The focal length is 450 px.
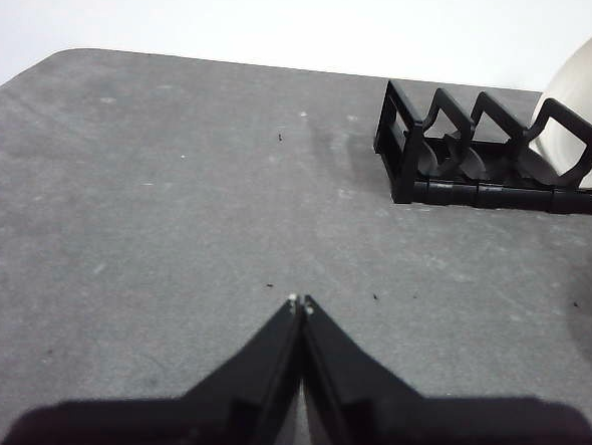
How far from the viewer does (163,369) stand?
0.816 ft

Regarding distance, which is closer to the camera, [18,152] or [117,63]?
[18,152]

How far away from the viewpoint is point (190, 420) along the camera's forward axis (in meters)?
0.054

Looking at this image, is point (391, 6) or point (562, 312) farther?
point (391, 6)

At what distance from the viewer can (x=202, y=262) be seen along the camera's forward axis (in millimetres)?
322

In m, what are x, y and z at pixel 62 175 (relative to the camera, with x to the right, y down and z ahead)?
(-0.201, -0.041, 0.396)

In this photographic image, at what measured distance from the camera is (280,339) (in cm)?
10.2

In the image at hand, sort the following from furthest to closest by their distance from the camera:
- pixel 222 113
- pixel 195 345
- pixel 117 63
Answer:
pixel 117 63
pixel 222 113
pixel 195 345

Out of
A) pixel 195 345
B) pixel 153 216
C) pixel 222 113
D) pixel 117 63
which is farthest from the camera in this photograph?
pixel 117 63

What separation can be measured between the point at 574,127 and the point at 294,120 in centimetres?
29.4

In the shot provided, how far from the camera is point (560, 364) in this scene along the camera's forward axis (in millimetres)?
277

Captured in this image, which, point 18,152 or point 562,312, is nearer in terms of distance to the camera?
point 562,312

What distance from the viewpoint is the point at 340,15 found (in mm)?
690

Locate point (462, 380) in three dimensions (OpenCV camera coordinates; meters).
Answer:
(0.095, 0.090, 0.262)

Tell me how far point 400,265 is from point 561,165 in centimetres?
25.5

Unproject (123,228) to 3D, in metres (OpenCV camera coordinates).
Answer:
(-0.129, 0.004, 0.344)

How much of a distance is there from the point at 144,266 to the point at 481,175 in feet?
1.010

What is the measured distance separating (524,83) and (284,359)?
0.808 meters

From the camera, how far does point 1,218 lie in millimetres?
341

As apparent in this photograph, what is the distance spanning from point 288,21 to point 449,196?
1.383 ft

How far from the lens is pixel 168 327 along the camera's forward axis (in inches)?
10.69

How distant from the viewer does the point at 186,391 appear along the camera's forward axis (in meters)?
0.239

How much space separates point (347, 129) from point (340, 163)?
9.3cm
